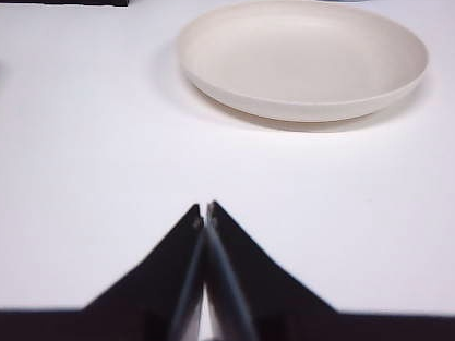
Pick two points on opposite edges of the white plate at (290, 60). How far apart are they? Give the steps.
Actual size ~ 18.9 cm
Edges: (180, 61), (427, 61)
Size in pixels = 427 - 180 = 247 px
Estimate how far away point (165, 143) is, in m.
0.34
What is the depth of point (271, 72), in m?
0.42
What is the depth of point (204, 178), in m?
0.31
